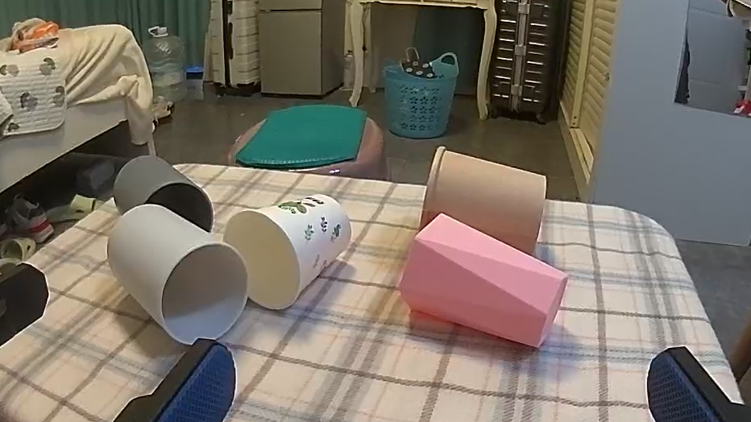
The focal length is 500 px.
With scissors working up from the picture's bottom, which of the tan cup at (499, 200) or the pink hexagonal cup at (464, 277) do they reach first?
Answer: the pink hexagonal cup
If this image were projected onto a see-through screen, is the tan cup at (499, 200) on the left or right for viewers behind the screen?
Answer: left
